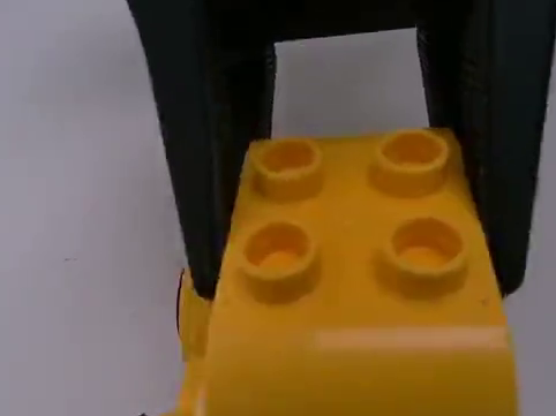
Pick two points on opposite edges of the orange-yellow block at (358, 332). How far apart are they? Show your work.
True size ≈ 3.3 cm
Opposite edges: (209, 332), (506, 332)
Apparent size = 506 - 209 = 297 px
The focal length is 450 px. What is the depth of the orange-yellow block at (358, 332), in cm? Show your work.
Depth = focal length * true size / apparent size = 450 * 3.3 / 297 = 5.0 cm
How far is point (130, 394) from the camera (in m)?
0.115
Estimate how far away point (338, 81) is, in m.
0.195
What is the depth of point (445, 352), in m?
0.047
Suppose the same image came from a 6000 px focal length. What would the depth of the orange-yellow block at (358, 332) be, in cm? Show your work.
Depth = focal length * true size / apparent size = 6000 * 3.3 / 297 = 66.7 cm
